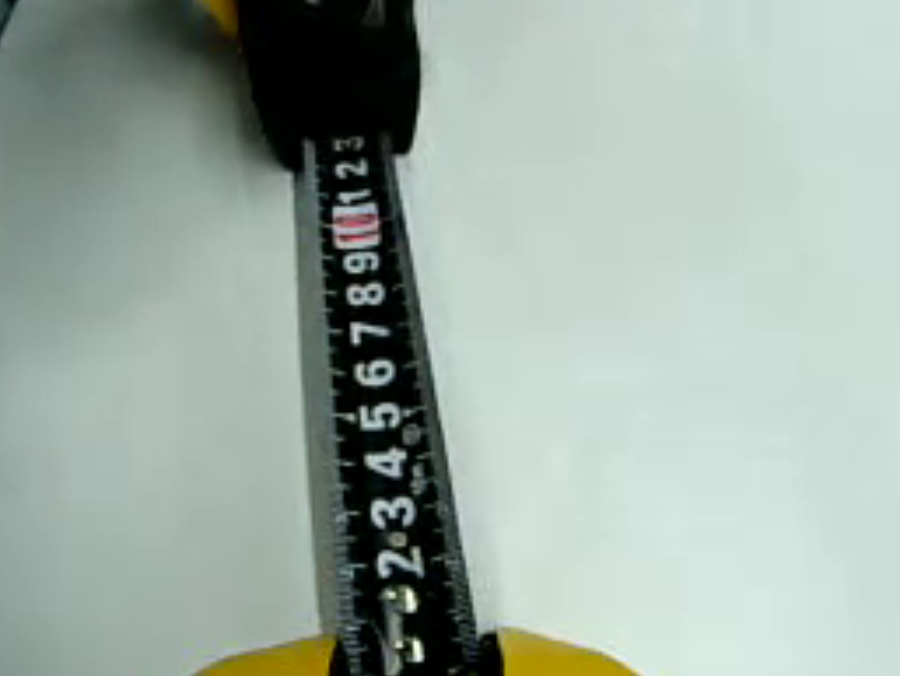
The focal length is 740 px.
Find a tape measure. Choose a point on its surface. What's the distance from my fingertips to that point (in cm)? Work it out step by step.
Where the fingertips would meet: at (435, 610), depth ~ 12.5 cm
Tape measure: at (379, 439), depth ~ 14.3 cm
Ahead = object depth - fingertip depth = 14.3 - 12.5 = 1.8 cm
Right of the fingertips ~ -1.0 cm
Down from the fingertips ~ -2.9 cm
Total distance = sqrt(ahead**2 + right**2 + down**2) = sqrt(1.8**2 + (-1.0)**2 + (-2.9)**2) = 3.6 cm
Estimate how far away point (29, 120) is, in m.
0.22
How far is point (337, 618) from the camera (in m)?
0.12
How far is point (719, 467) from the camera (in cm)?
13.9
